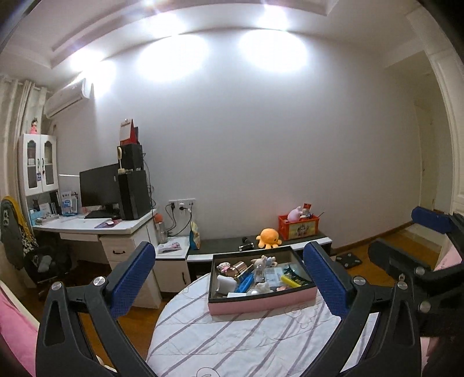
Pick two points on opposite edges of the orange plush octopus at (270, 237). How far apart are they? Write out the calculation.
Actual span ≈ 17.5 cm
Opposite edges: (257, 241), (279, 235)
Apparent span = √((279 - 257)² + (241 - 235)²) = 23 px
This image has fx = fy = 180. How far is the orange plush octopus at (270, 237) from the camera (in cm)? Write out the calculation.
Distance from the camera = focal length × actual span / apparent span = 180 × 17.5 / 23 = 137.0 cm
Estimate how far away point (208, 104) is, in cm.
142.9
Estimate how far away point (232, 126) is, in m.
1.462
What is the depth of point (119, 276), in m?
0.072
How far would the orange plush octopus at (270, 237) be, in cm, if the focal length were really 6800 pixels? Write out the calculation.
Distance from the camera = focal length × actual span / apparent span = 6800 × 17.5 / 23 = 5173.9 cm
